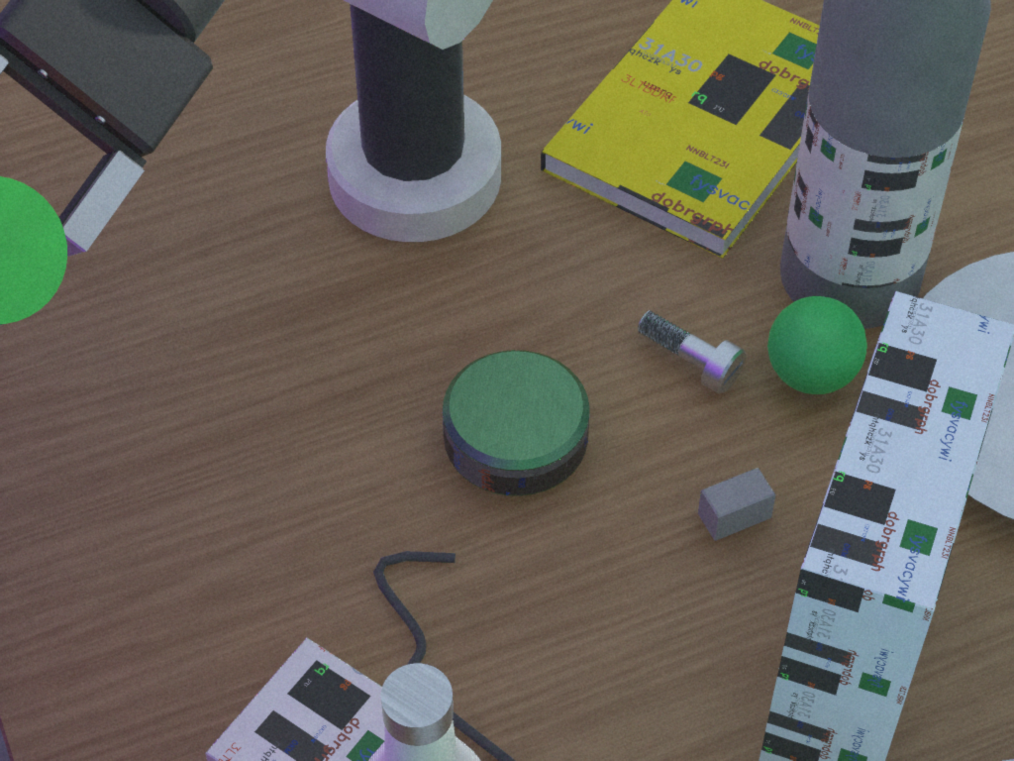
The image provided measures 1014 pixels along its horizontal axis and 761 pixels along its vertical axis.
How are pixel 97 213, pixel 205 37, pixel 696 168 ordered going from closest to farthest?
1. pixel 97 213
2. pixel 696 168
3. pixel 205 37

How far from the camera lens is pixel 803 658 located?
0.998 m

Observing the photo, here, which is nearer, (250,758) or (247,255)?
(250,758)

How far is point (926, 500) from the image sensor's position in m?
0.960

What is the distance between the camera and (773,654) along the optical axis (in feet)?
3.775

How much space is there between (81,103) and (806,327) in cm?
44.9

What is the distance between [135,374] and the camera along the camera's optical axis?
126.3 cm

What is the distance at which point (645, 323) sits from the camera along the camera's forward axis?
1.261 metres

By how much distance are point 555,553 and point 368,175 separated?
28.1 centimetres

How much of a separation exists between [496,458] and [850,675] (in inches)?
10.70

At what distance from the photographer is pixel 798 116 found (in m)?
1.363

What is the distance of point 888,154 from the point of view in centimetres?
115.7

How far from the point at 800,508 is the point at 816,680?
21.0cm

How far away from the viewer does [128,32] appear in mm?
994

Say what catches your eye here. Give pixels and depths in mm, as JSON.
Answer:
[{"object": "ball", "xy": [817, 345], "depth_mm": 1211}, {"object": "bolt", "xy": [696, 351], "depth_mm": 1246}]

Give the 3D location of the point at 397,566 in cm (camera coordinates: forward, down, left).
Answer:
(118.4, 10.5, 6.2)

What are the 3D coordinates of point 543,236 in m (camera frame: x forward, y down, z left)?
(1.327, -0.091, -0.023)

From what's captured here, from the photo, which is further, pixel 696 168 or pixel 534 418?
pixel 696 168
